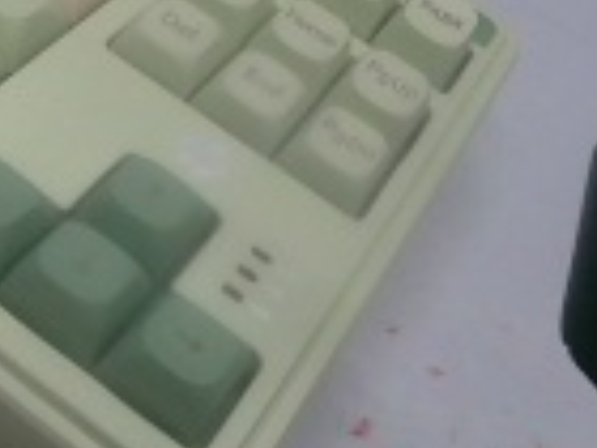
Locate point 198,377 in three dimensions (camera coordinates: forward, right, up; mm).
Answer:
(132, -15, -22)

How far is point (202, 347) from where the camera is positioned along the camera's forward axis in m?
0.14

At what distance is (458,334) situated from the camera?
7.99 inches

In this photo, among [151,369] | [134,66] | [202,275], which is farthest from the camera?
[134,66]

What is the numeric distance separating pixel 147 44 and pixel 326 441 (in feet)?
0.26

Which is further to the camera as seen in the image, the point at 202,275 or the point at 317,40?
the point at 317,40

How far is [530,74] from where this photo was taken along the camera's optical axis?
28.2 centimetres

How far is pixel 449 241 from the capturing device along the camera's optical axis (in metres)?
0.22

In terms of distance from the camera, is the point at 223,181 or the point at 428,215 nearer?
the point at 223,181

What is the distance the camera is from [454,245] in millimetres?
220

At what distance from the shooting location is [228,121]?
17.2 centimetres

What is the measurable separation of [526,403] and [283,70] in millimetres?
84

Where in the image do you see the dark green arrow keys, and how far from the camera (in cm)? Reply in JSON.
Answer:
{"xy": [91, 258], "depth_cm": 13.6}

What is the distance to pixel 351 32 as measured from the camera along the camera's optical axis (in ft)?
0.67

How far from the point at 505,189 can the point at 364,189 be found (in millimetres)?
80

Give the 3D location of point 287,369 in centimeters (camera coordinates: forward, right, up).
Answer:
(14.8, -0.2, -2.2)

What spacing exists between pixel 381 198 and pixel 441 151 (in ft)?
0.07

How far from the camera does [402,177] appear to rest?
0.600ft
